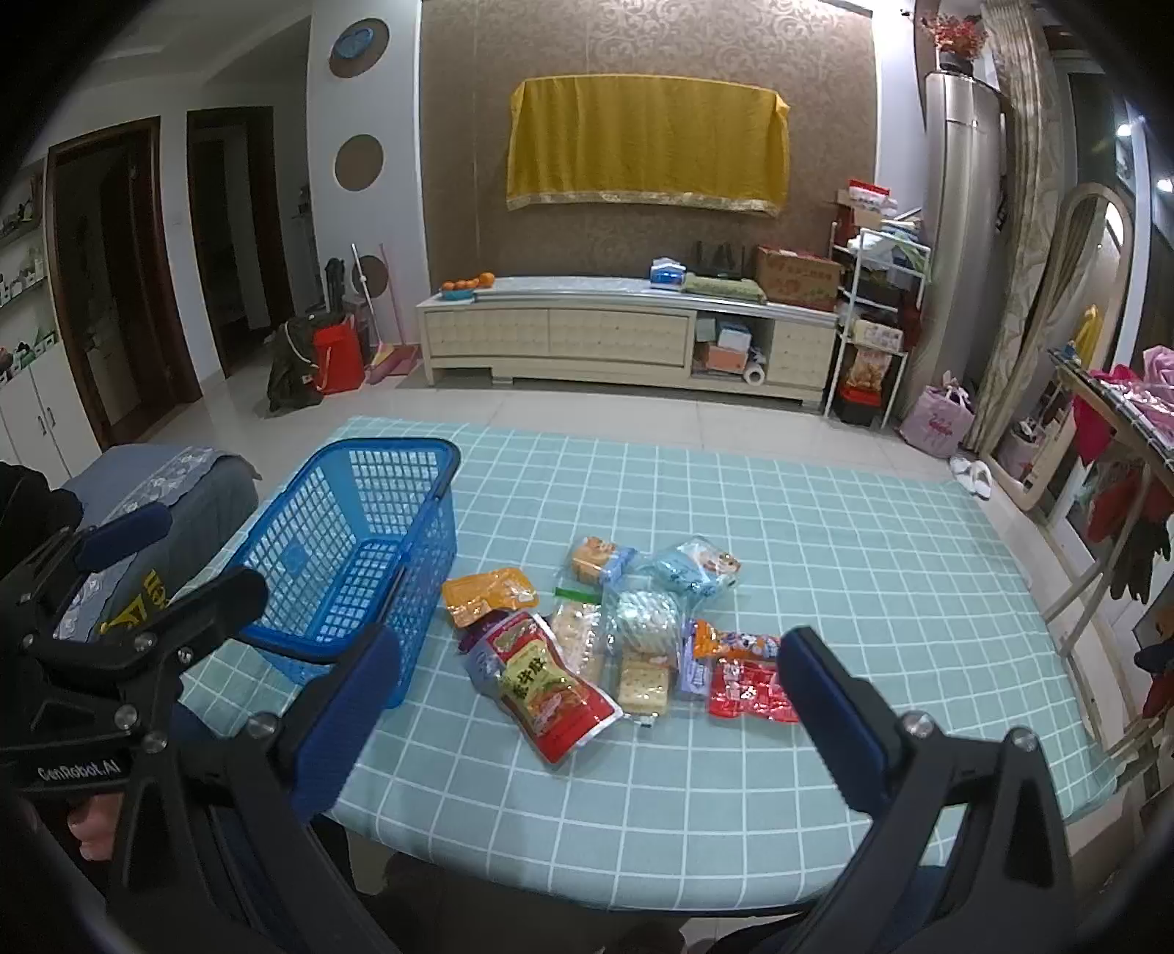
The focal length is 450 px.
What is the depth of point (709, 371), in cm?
167.5
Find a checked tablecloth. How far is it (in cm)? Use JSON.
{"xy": [808, 558], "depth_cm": 48.3}
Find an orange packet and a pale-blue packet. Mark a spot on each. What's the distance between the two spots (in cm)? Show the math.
Orange packet: at (489, 591), depth ≈ 43.8 cm
Pale-blue packet: at (694, 566), depth ≈ 43.0 cm
Offset across the image ≈ 20.5 cm
Depth offset = 43.8 − 43.0 = 0.8 cm
Total distance = √(offset across the image² + depth offset²) = √(20.5² + 0.8²) = 20.5 cm
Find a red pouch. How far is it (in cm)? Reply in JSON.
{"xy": [547, 690], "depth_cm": 33.1}
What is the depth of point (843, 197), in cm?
130.0
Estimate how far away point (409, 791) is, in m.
0.28
